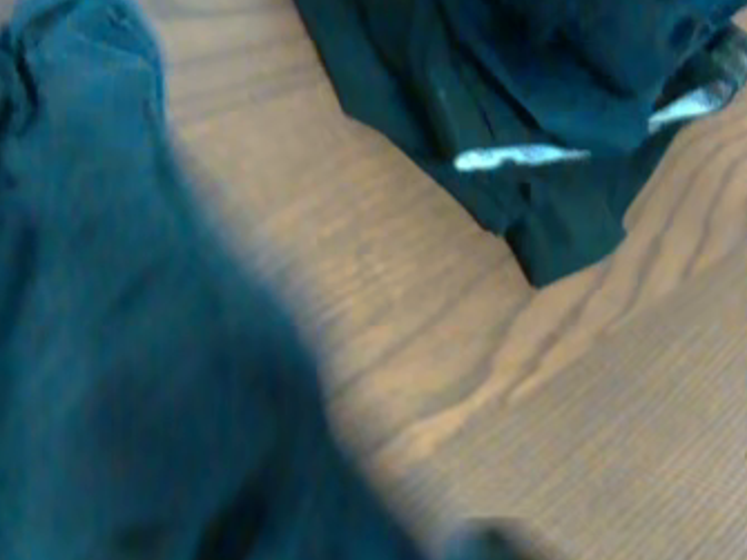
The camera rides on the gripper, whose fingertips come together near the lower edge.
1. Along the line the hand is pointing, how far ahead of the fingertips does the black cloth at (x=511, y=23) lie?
Around 28.3 centimetres to go.
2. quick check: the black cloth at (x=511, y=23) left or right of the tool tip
Should be right.
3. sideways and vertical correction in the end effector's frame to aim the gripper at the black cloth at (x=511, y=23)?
Move the gripper 8.7 centimetres to the right and 4.0 centimetres up.
